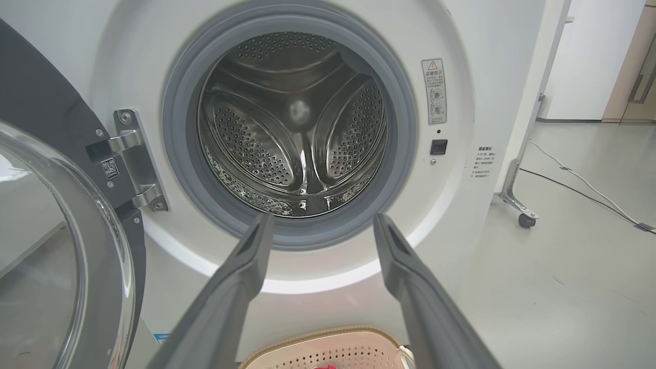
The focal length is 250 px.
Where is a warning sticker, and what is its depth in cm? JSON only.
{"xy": [431, 65], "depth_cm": 26.7}
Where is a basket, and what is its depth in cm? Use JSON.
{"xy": [299, 355], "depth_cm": 42.3}
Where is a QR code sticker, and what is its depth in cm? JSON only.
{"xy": [110, 167], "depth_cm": 25.8}
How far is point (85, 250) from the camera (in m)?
0.210
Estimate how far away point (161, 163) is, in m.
0.316
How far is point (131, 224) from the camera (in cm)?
28.7
